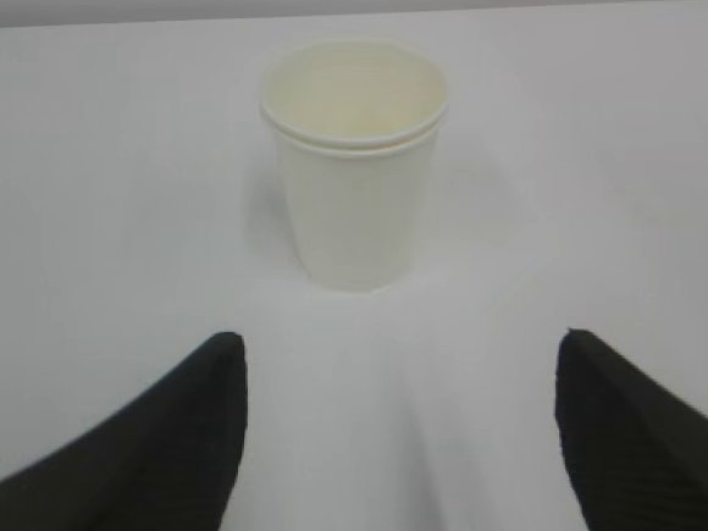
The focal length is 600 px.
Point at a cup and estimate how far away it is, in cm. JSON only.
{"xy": [354, 109], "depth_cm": 26.4}
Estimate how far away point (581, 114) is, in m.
0.38
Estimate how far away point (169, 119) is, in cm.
35.5
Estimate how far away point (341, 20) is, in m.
0.46
